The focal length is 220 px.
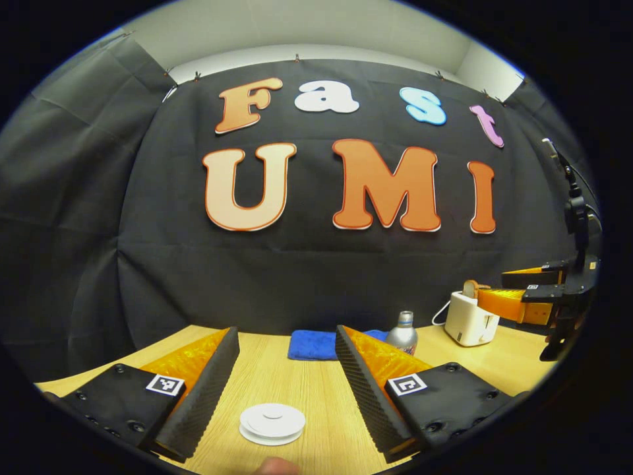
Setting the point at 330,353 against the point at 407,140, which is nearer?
the point at 330,353

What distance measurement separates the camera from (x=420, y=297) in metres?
0.636

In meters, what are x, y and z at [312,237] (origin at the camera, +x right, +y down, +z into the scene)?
(-0.012, 0.001, 0.629)

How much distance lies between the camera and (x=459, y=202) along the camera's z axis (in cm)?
61.8

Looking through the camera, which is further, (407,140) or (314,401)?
(407,140)

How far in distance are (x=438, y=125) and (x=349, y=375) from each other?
0.960 meters

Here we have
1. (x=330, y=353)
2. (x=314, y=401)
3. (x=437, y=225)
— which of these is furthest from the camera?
(x=437, y=225)

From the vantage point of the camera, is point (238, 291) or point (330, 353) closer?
point (330, 353)

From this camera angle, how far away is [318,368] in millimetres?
434

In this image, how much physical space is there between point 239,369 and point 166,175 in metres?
0.767

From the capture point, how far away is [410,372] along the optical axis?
0.075 m

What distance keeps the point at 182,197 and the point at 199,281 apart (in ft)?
1.115

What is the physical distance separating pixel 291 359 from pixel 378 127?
0.888 m

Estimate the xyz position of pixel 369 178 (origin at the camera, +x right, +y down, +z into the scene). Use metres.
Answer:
(0.167, -0.204, 0.613)

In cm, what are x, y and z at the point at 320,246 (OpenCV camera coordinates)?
(1.1, 3.0, 63.0)

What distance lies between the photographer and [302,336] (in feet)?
1.926

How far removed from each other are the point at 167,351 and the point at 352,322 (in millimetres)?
572

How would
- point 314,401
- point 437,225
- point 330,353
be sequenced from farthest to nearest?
point 437,225 → point 330,353 → point 314,401

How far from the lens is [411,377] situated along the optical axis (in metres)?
0.067

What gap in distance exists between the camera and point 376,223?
2.029ft

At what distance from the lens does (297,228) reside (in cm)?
63.1

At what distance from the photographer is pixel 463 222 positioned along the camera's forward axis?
2.028 feet

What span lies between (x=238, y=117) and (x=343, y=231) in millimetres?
627
